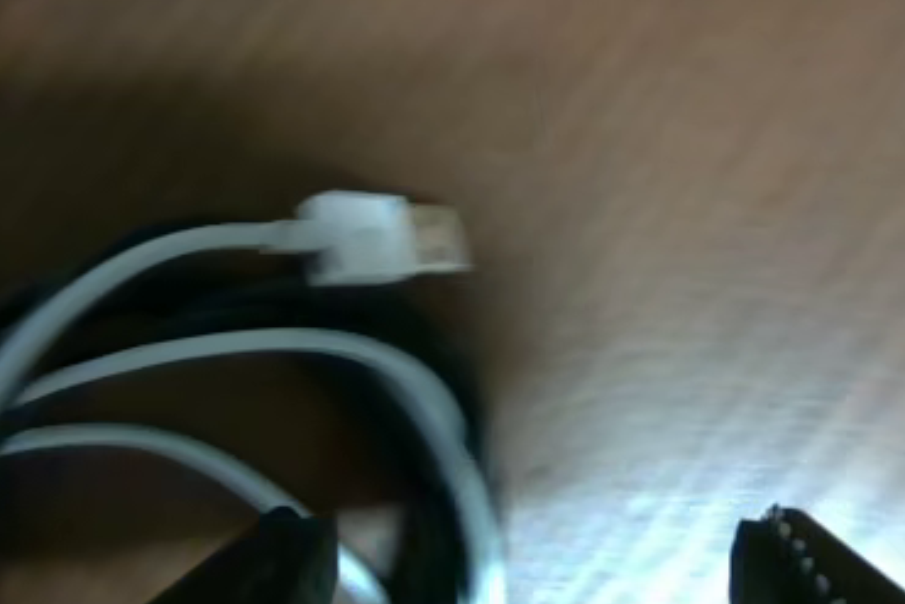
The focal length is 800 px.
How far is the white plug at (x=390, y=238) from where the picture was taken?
13.3cm.
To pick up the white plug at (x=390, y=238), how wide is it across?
1.4cm.
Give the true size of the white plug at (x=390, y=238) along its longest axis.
2.5cm.
